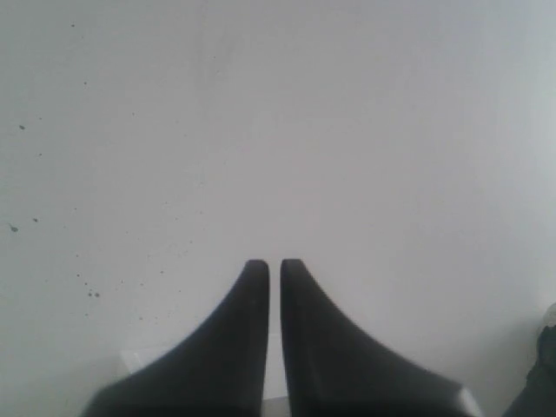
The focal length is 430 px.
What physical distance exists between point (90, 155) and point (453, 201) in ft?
2.170

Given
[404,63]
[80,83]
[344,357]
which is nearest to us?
[344,357]

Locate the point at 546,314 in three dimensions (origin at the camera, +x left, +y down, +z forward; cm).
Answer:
(-63.0, 29.4, 100.9)

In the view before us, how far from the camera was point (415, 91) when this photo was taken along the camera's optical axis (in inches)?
31.08

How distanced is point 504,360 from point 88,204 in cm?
92.4

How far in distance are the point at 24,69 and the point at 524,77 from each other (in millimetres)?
911

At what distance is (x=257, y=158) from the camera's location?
26.52 inches

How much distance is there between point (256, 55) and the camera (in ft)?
2.164

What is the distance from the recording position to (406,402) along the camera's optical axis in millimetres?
50

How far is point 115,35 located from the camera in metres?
0.578

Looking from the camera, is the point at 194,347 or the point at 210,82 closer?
the point at 194,347

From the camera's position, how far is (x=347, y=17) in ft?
2.369

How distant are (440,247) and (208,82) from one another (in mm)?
547

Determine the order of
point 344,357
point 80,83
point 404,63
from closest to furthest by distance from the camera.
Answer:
point 344,357, point 80,83, point 404,63

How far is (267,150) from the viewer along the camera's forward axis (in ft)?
2.228

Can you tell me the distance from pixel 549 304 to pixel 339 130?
2.322 ft

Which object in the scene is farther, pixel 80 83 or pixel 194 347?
pixel 80 83

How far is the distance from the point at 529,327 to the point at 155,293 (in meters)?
0.854

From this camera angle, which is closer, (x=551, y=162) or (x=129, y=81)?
(x=129, y=81)

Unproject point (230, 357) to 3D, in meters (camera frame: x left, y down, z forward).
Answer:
(0.007, 0.025, 0.065)

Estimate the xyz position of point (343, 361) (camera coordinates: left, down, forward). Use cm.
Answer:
(-1.0, 2.5, 6.3)

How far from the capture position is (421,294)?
33.08 inches

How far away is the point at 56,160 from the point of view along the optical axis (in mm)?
561
